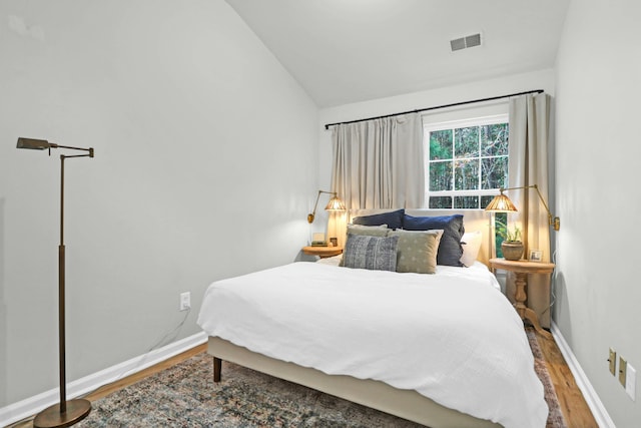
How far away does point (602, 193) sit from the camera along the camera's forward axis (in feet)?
5.53

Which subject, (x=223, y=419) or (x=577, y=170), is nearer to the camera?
(x=223, y=419)

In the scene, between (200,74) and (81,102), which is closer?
(81,102)

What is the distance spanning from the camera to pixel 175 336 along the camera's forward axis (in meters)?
2.59

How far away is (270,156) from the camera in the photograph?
3.58 m

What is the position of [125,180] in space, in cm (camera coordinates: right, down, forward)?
(-131, -22, 224)

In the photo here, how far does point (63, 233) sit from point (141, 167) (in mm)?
666

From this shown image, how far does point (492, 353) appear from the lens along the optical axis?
1303 mm

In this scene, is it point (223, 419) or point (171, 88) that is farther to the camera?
point (171, 88)

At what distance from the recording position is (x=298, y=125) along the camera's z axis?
13.3ft

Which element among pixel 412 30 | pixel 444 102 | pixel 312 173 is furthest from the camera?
pixel 312 173

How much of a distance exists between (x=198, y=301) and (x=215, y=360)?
777 millimetres

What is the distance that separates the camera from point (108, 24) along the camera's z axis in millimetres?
2135

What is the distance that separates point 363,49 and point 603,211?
2.55m

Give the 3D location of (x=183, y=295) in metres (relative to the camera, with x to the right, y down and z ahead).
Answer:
(-1.09, 0.64, 2.63)

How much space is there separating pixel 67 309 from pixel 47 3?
1728mm

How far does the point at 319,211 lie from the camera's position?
4363 mm

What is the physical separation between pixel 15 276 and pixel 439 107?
148 inches

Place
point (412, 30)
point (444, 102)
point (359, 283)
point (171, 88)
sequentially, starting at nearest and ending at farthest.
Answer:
point (359, 283)
point (171, 88)
point (412, 30)
point (444, 102)

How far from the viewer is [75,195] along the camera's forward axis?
197 centimetres

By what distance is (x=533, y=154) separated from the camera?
311 centimetres

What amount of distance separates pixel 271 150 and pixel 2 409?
9.08 feet

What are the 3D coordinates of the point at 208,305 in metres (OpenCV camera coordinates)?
(-0.70, 0.57, 2.08)
